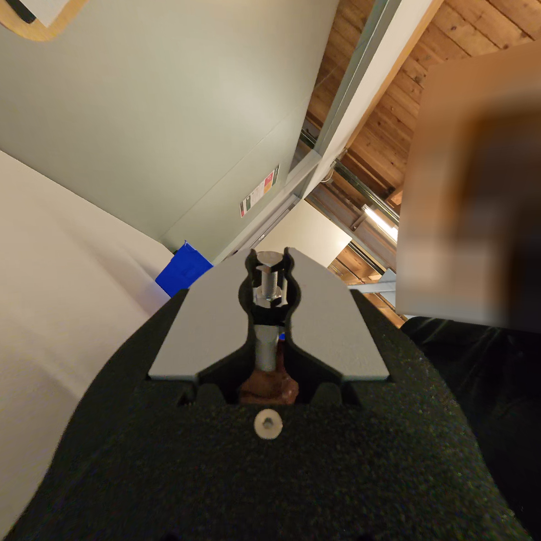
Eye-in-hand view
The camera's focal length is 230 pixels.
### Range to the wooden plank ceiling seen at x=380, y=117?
Approx. 272.3 cm.

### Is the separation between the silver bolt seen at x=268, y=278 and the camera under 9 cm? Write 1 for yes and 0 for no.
0

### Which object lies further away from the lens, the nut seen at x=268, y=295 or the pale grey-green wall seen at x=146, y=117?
The pale grey-green wall.

